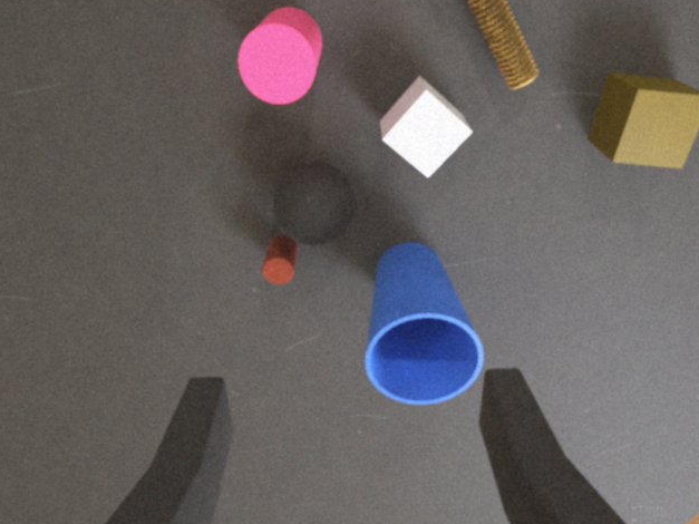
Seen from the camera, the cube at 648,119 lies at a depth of 33.2 cm.
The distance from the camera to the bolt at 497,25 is 32.6 cm.
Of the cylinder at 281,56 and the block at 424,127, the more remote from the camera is the block.
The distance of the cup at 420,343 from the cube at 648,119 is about 20.3 cm.
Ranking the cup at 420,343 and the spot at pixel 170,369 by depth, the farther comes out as the spot at pixel 170,369.
